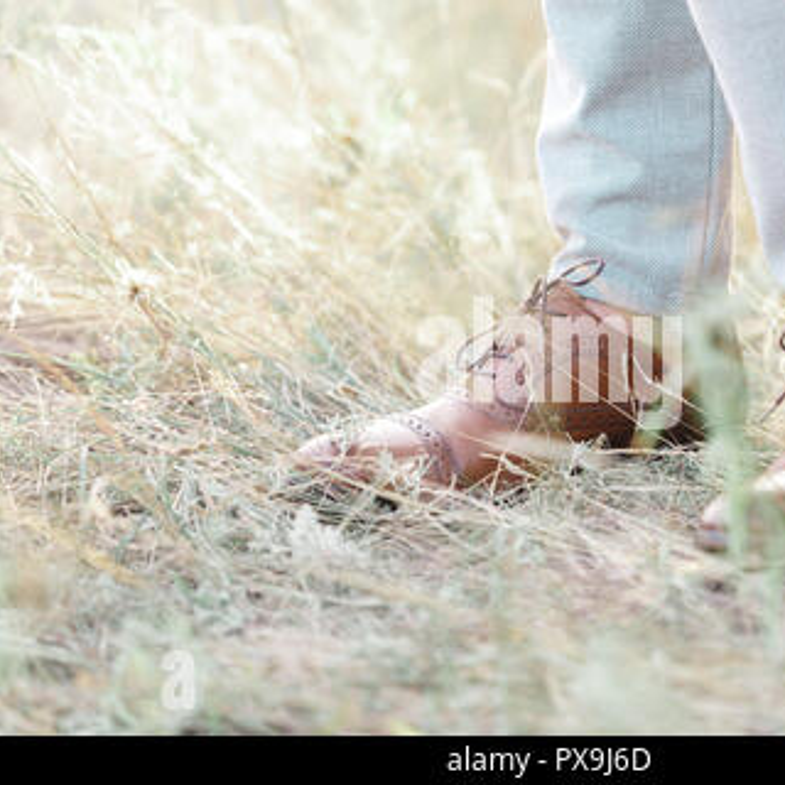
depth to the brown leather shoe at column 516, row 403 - 115.8 cm
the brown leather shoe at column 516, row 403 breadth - 9.0 cm
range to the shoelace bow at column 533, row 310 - 118.3 cm
